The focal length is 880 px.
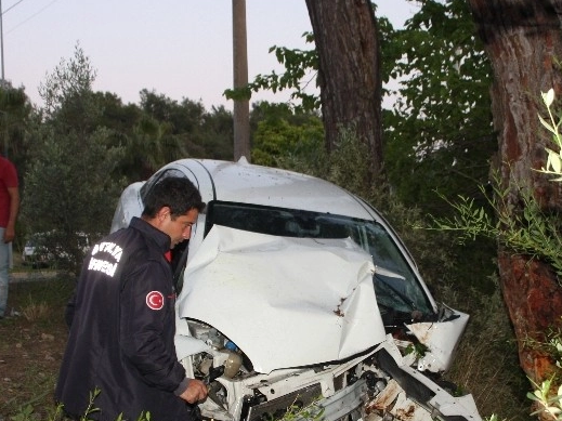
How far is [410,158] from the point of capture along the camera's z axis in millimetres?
9400

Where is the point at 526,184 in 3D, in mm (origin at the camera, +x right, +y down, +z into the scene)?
(1279, -134, 4570)

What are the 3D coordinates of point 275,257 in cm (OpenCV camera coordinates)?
(-3, 28, 519)

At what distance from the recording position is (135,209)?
6.85 meters

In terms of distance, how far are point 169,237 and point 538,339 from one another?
80.7 inches

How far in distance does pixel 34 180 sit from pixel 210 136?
42147mm

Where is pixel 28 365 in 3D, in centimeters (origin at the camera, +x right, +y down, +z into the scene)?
(-213, 131, 740)

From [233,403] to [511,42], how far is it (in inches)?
95.7

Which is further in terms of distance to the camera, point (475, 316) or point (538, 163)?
point (475, 316)

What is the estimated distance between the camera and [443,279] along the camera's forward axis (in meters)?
8.53

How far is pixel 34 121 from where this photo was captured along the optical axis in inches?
501

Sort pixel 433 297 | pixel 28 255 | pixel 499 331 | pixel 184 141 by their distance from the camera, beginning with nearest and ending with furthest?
1. pixel 433 297
2. pixel 499 331
3. pixel 28 255
4. pixel 184 141

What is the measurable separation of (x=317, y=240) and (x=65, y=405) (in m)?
2.01

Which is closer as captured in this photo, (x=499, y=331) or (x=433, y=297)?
(x=433, y=297)

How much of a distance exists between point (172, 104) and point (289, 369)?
2074 inches

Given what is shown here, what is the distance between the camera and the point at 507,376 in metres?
6.76

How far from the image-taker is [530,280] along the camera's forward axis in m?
4.72

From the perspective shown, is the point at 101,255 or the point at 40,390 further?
the point at 40,390

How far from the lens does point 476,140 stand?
884 cm

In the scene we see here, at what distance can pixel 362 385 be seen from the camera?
4.60m

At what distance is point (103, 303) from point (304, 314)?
1.12m

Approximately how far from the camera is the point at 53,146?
11.3 metres

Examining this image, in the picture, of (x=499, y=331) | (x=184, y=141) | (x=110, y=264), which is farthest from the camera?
(x=184, y=141)
